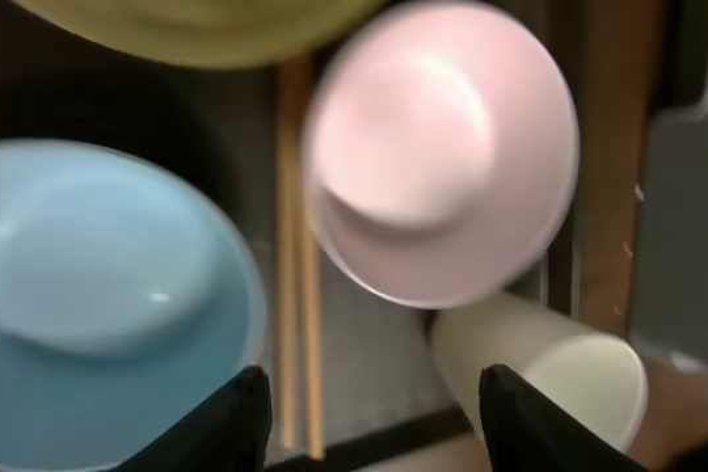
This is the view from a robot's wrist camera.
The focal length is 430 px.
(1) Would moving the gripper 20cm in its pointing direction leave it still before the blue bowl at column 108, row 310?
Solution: No
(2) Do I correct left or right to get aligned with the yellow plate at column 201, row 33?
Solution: Left
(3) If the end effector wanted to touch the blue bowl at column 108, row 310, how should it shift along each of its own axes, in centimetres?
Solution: Left: 11.5cm / down: 3.8cm / forward: 8.1cm
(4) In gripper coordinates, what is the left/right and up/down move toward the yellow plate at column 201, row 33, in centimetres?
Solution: Left: 6.4cm / up: 7.1cm
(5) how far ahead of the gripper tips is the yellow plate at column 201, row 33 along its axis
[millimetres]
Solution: ~105mm
